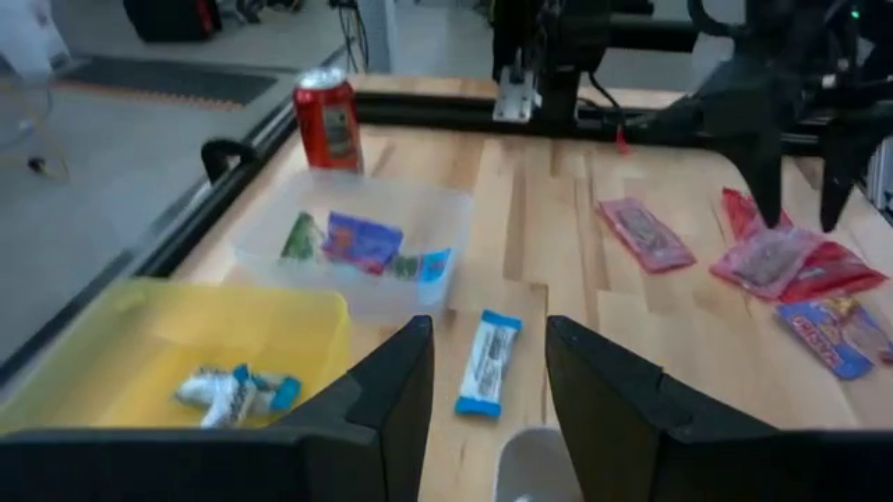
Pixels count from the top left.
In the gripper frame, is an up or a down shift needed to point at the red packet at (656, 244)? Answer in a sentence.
To aim directly at the red packet at (656, 244), the end effector must shift, in its own frame, down.

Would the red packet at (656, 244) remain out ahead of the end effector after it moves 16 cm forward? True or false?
True.

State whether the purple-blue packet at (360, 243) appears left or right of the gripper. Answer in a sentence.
Compared with the jaws, the purple-blue packet at (360, 243) is off to the left.

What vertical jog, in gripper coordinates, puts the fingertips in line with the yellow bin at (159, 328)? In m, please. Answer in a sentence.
In the gripper's frame, the vertical correction needed to align with the yellow bin at (159, 328) is 0.125 m down.

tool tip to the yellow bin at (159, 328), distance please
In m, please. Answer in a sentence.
Measured at the fingertips, my distance to the yellow bin at (159, 328) is 0.357 m.

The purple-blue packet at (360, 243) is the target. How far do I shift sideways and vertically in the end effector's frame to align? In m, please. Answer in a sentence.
The sideways and vertical offset from the gripper's axis to the purple-blue packet at (360, 243) is 0.096 m left and 0.079 m down.

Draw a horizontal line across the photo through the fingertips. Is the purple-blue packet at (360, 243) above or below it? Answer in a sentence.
In the photo, the purple-blue packet at (360, 243) is above the fingertips.

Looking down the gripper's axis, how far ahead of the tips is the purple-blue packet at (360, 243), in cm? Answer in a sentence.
The forward offset of the purple-blue packet at (360, 243) from the gripper's fingertips along the gripper's pointing direction is 30.8 cm.

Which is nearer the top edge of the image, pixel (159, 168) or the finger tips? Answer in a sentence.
Pixel (159, 168) is nearer the top of the image than the finger tips.

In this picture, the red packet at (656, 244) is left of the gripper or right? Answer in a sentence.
To bring the tool in line with the red packet at (656, 244), nudge it right.

